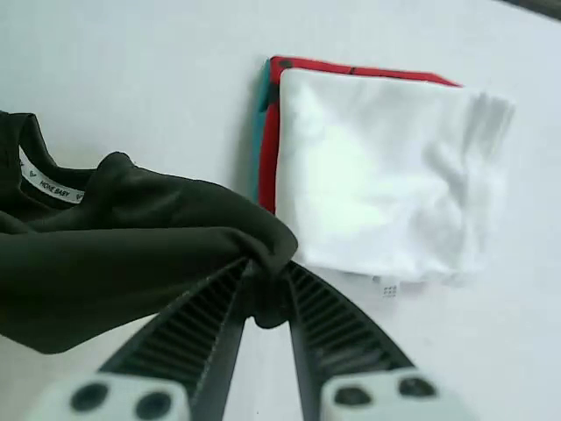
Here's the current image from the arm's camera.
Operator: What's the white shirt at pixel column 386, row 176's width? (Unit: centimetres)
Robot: 15.2 cm
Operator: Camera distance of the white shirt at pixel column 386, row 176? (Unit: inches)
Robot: 10.1 in
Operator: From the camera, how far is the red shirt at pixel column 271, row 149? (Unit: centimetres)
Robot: 26.6 cm
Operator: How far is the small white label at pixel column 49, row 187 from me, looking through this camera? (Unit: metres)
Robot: 0.233 m
